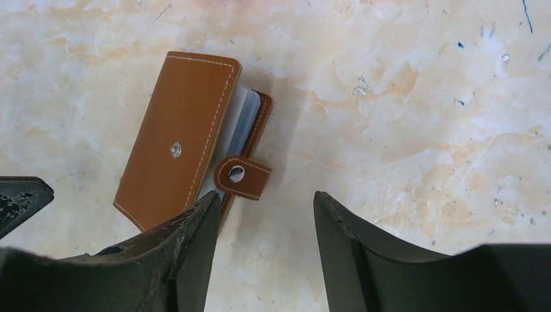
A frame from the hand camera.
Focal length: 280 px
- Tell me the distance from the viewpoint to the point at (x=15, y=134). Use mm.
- That's 211mm.
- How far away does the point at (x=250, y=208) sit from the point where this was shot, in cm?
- About 18.3cm from the camera.
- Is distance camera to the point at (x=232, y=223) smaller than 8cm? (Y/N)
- N
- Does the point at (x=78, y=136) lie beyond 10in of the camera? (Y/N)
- N
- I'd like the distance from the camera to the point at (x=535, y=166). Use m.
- Maybe 0.158m.
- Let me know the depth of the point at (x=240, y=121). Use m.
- Maybe 0.161m.
